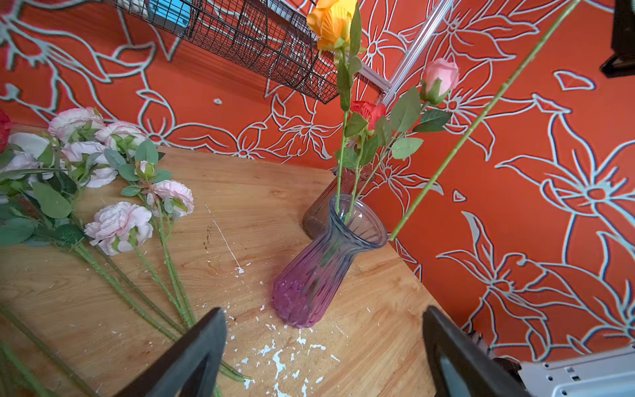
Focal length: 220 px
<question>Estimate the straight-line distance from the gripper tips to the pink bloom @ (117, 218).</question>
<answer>35.9 cm</answer>
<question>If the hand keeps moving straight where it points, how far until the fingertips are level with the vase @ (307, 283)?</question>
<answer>18.9 cm</answer>
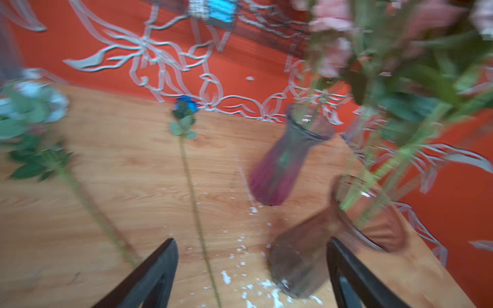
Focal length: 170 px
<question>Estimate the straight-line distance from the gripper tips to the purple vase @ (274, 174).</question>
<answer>29.0 cm</answer>
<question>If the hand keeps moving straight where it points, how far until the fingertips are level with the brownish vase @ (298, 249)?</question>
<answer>11.3 cm</answer>
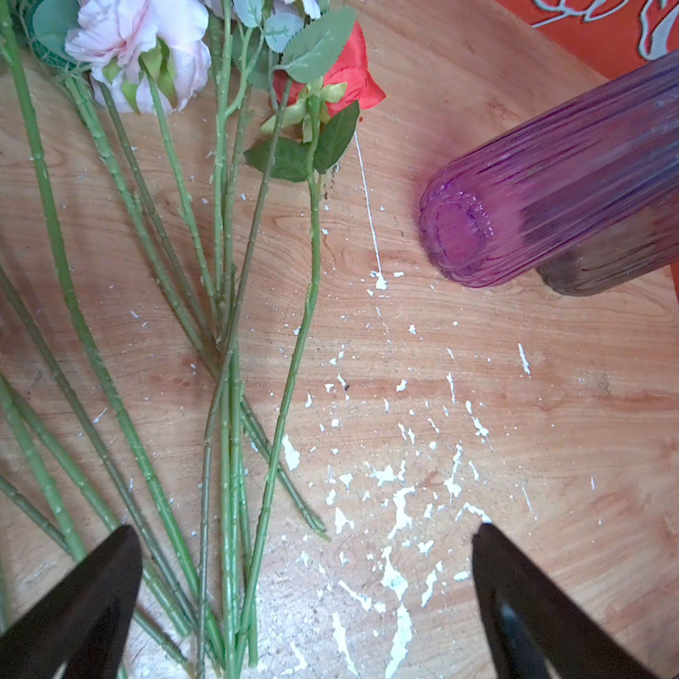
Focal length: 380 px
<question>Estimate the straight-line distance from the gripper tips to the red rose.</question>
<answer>27.1 cm</answer>
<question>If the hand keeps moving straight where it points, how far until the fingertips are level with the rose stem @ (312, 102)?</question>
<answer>23.2 cm</answer>
